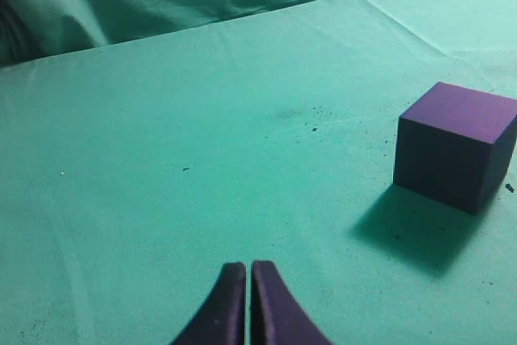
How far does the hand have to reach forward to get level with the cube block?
I'd say 160 mm.
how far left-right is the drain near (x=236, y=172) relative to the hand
I don't see the drain anywhere in the frame.
